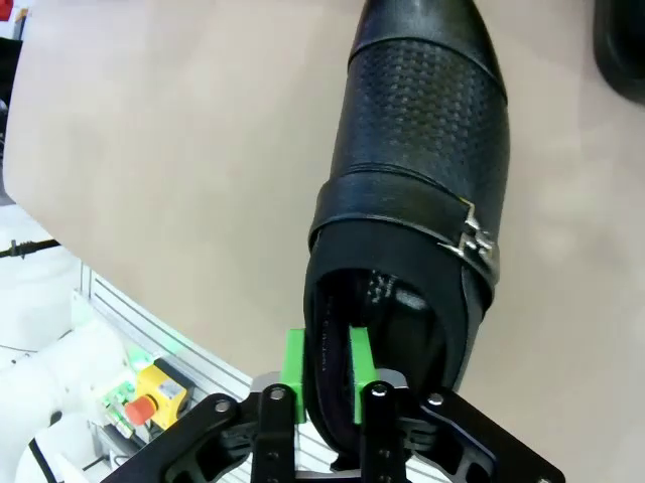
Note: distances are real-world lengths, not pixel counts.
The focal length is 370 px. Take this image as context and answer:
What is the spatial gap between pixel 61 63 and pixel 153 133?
0.684 feet

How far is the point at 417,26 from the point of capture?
0.145m

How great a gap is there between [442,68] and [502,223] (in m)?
0.096

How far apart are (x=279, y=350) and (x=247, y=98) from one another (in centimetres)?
18.3

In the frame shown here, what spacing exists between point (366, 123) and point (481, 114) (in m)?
0.052

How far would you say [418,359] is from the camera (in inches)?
5.78

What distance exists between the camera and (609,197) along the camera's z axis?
16.3 centimetres

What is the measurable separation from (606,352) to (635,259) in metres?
0.063

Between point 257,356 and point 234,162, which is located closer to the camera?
point 234,162

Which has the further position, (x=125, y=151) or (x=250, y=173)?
(x=125, y=151)

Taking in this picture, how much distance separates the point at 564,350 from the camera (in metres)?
0.189

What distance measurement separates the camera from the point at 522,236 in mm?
189

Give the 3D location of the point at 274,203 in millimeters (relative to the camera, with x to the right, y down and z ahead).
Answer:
(-31, -31, 242)

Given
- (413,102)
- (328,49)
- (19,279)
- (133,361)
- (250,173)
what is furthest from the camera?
(19,279)

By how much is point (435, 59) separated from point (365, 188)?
0.231 feet

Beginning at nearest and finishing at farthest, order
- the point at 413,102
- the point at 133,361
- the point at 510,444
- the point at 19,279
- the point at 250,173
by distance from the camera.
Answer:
the point at 510,444 → the point at 413,102 → the point at 250,173 → the point at 133,361 → the point at 19,279

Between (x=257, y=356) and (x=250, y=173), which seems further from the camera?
(x=257, y=356)

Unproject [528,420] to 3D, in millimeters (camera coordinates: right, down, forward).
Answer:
(143, 118, 205)

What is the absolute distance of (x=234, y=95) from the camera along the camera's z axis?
23.7 centimetres

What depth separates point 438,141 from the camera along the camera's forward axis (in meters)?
0.136

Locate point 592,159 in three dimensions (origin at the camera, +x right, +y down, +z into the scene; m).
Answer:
(0.154, -0.051, 0.164)

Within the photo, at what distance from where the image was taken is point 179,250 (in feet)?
0.925

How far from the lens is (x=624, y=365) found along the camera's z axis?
6.80 inches
